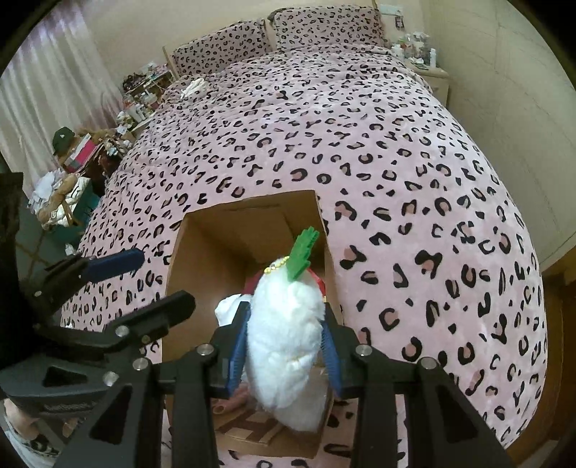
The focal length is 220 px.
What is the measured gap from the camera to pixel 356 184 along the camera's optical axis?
369mm

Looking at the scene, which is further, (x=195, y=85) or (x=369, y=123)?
(x=195, y=85)

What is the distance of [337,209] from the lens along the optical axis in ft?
1.17

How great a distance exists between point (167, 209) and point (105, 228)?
34.3 cm

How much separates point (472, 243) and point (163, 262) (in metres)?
0.58

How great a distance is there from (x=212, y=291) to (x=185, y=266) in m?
0.05

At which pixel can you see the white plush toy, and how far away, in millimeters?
[286,346], 91 millimeters

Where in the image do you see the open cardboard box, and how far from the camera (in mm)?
(202,259), 248 mm

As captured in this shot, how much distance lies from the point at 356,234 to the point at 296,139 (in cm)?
28.7

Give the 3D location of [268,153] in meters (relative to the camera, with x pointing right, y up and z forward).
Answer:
(-0.036, 0.216, 0.478)

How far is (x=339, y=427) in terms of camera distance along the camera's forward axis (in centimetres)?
21.4

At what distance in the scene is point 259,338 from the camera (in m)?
0.10

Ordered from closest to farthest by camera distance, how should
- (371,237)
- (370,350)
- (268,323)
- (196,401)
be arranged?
1. (196,401)
2. (370,350)
3. (268,323)
4. (371,237)

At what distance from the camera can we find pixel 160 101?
50.16 inches

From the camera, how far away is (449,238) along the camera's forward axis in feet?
0.92

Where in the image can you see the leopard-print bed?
(396, 144)

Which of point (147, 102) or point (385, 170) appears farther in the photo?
point (147, 102)

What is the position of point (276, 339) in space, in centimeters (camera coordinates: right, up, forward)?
(-0.3, -4.1, 9.2)

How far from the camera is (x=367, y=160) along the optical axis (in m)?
0.39

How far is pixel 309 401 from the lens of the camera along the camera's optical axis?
0.13m
